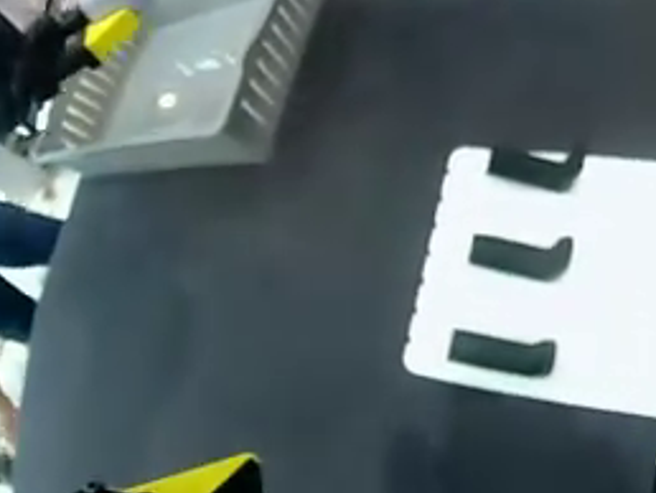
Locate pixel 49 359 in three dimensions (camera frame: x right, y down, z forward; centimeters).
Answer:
(-33.7, 12.1, 56.7)

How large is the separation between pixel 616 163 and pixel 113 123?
580mm

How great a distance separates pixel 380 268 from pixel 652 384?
0.195 metres

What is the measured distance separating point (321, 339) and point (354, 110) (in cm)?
18.5

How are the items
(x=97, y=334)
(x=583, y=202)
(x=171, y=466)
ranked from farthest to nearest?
1. (x=97, y=334)
2. (x=171, y=466)
3. (x=583, y=202)

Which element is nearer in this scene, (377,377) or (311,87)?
(377,377)

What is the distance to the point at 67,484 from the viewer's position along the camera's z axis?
0.496 m

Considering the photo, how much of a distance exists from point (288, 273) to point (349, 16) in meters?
0.250

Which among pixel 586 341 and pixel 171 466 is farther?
pixel 171 466

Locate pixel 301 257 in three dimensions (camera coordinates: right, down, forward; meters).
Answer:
(-0.020, 0.008, 0.410)

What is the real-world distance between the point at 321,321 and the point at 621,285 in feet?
0.674

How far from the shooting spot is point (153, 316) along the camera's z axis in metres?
0.481

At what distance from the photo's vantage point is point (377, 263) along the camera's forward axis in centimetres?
37.5

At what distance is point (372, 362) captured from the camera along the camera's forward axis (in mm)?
353

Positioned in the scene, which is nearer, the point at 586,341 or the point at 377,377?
the point at 586,341

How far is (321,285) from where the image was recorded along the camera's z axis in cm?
39.3

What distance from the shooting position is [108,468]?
1.519 ft

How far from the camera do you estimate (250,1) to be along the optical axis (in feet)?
1.860

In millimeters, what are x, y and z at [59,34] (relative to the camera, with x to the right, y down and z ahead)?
(-232, -170, 380)

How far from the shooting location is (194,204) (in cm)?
49.7

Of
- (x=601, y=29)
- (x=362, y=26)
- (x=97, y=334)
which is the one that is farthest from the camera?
(x=97, y=334)

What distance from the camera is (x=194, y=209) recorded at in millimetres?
495

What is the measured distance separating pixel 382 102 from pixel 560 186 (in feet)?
0.559
